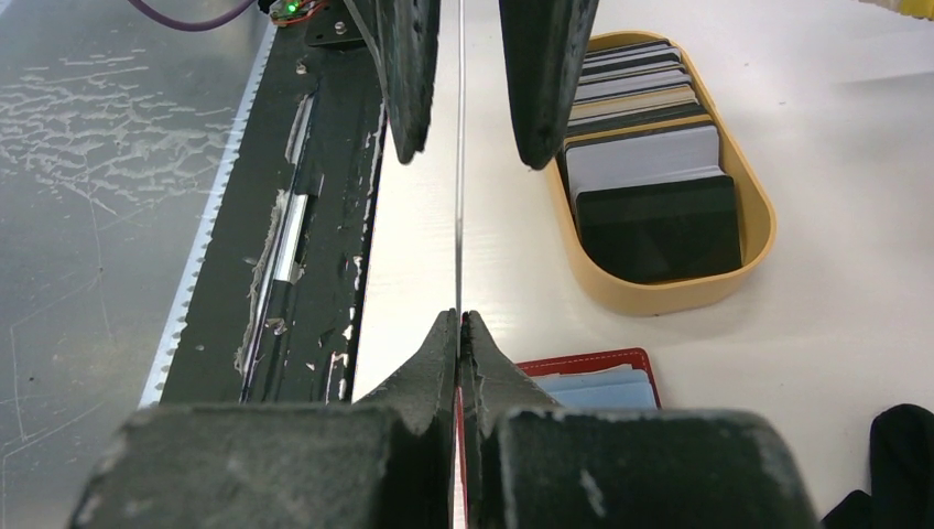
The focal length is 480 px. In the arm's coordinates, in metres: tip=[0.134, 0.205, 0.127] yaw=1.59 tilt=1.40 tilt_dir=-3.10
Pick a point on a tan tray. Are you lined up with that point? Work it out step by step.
Tan tray: at (637, 300)
Where the gripper would land if lowered straight down: (489, 407)
Gap right in the picture ≈ 0.079 m
Gap up in the picture ≈ 0.046 m
Picture right, in the arm's axes = (cos(yaw), sin(yaw)) = (cos(1.59), sin(1.59)) = (-0.019, 1.000)
Picture up, in the arm's axes = (-sin(yaw), cos(yaw)) = (-1.000, -0.019)
Move = gap right × picture right + gap up × picture up = 0.079 × (-0.019, 1.000) + 0.046 × (-1.000, -0.019) = (-0.048, 0.078) m
New position = tip + move = (0.134, 0.205) + (-0.048, 0.078) = (0.086, 0.283) m
Distance to move = √((-0.048)² + 0.078²) = 0.092 m
Lined up (within 0.02 m)? 0.092 ≥ 0.02, so no
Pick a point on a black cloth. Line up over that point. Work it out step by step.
Black cloth: at (897, 507)
Where the gripper would land if lowered straight down: (489, 407)
Gap right in the picture ≈ 0.171 m
Gap up in the picture ≈ -0.049 m
Picture right, in the arm's axes = (cos(yaw), sin(yaw)) = (cos(1.59), sin(1.59)) = (-0.019, 1.000)
Picture up, in the arm's axes = (-sin(yaw), cos(yaw)) = (-1.000, -0.019)
Move = gap right × picture right + gap up × picture up = 0.171 × (-0.019, 1.000) + (-0.049) × (-1.000, -0.019) = (0.046, 0.172) m
New position = tip + move = (0.134, 0.205) + (0.046, 0.172) = (0.180, 0.377) m
Distance to move = √(0.046² + 0.172²) = 0.178 m
Lined up already (within 0.02 m)? 0.178 ≥ 0.02, so no
